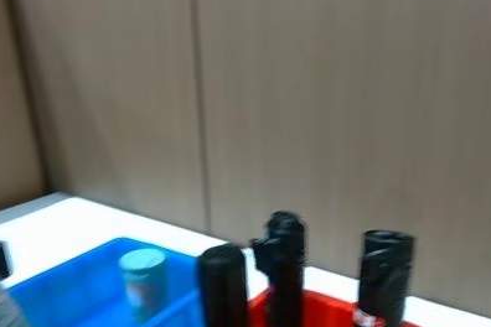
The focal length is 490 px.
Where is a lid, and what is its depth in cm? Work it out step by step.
Location: (138, 261)
Edges: (119, 264), (165, 257)
Size in the image = √((165 - 119)² + (264 - 257)²) = 47 px
Real size ≈ 4.8 cm
Distance = focal length × real size / size in the image = 490 × 4.8 / 47 = 50.0 cm
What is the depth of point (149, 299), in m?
0.535
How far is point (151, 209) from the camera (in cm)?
82.5
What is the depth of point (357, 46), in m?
0.562
